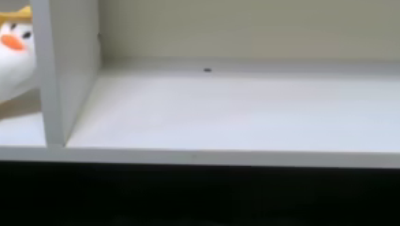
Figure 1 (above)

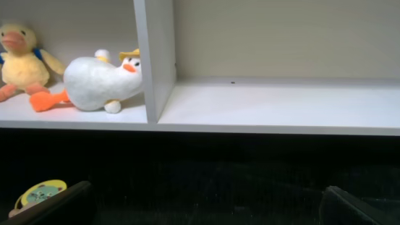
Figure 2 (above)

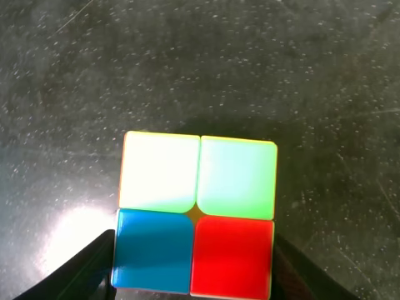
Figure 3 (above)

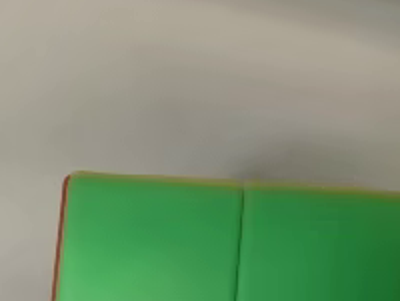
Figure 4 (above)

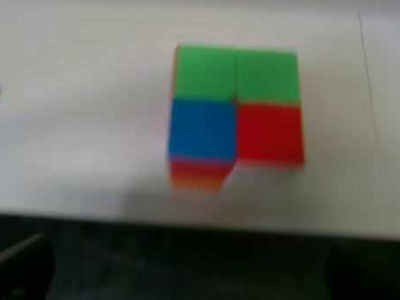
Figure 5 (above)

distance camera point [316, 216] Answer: Somewhere near 6.1 inches.
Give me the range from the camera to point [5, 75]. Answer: Approximately 6.6 inches.
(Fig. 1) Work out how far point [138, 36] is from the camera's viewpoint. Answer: Close to 18.1 inches.
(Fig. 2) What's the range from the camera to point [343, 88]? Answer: Point [343, 88] sits about 16.5 inches away.
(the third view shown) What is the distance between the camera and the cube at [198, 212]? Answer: That's 3.5 inches.
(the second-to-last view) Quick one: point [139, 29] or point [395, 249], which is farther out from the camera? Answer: Point [139, 29] is deeper.
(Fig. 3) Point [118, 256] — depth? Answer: It's 3.4 inches away.
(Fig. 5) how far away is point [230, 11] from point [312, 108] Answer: About 3.3 inches apart.
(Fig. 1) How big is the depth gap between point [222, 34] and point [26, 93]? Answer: Estimated 4.0 inches.
